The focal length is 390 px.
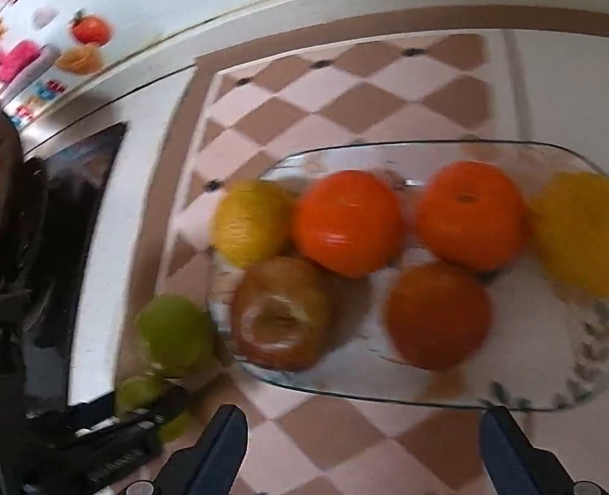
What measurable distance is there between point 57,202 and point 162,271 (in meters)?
0.26

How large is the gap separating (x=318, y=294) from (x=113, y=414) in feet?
0.64

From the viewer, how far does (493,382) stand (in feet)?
0.60

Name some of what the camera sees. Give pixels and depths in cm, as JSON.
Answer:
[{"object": "plate", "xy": [588, 392], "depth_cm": 14.9}]

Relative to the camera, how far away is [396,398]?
191 millimetres

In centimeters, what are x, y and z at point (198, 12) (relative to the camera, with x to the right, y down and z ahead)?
(-12.2, -25.6, 36.2)

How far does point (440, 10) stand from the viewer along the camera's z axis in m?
0.30

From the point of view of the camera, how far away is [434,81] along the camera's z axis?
281 millimetres

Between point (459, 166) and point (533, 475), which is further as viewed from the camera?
point (459, 166)

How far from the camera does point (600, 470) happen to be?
150 millimetres

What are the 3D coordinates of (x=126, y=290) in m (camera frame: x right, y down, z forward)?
(-0.169, 0.035, 0.345)

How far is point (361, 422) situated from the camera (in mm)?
222

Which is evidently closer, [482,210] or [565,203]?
[565,203]

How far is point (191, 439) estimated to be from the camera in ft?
0.88

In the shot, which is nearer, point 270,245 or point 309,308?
point 309,308

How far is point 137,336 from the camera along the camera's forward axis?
10.04 inches

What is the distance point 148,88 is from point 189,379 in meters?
0.37

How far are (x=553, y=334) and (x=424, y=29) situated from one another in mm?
277
